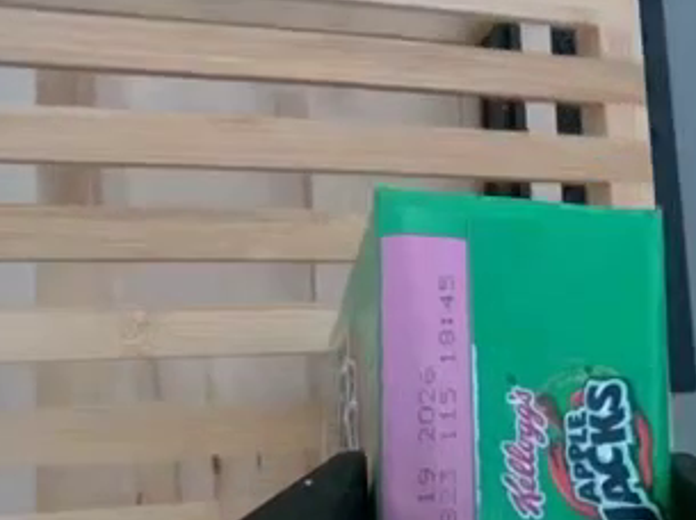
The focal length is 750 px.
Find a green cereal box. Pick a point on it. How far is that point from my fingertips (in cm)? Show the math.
Where the fingertips would meet: at (519, 487), depth: about 10.9 cm
Green cereal box: at (500, 331), depth: about 9.6 cm
Forward = object depth - fingertip depth = 9.6 - 10.9 = -1.3 cm
Right of the fingertips: about -0.4 cm
Down from the fingertips: about -2.2 cm
Straight-line distance = sqrt(forward^2 + right^2 + down^2) = sqrt((-1.3)^2 + (-0.4)^2 + (-2.2)^2) = 2.6 cm
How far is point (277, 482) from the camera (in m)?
0.200
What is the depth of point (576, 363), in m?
0.097
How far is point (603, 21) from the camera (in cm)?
23.6
